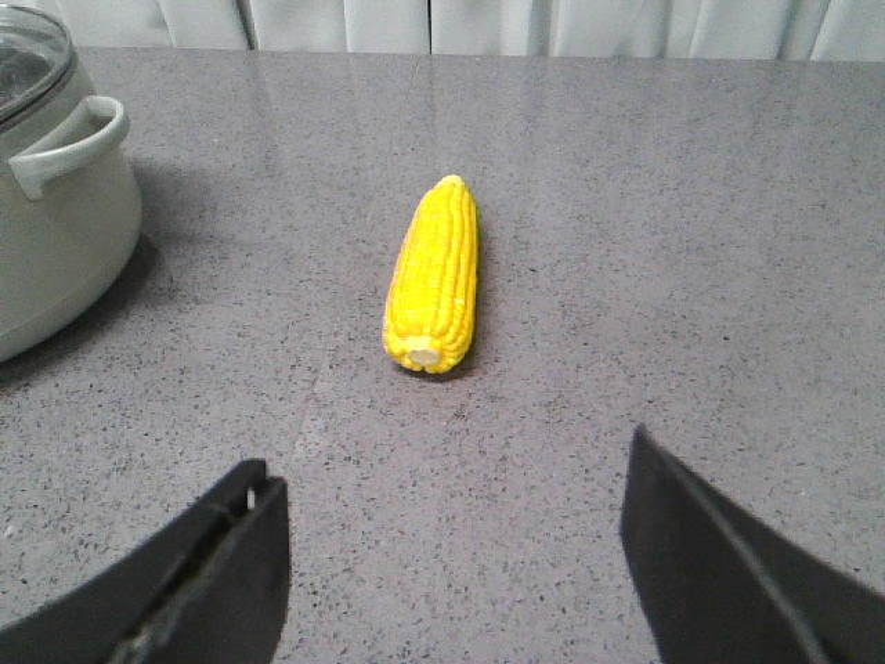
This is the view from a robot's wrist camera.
Please report the up or down distance, in the wrist camera image, between the gripper's pointing line and the pot located at column 69, row 190.
Up by 4 mm.
After a 600 mm push forward along its pointing axis, is the end effector still shy of the pot located at column 69, row 190?
No.
For alignment with the corn located at column 432, row 296, what lateral step should the arm take?
Left by 8 mm.
Find the distance between the corn located at column 432, row 296 and the camera.
Approximately 375 mm.
side-to-side offset of the pot located at column 69, row 190 from fingertips
Left by 205 mm.
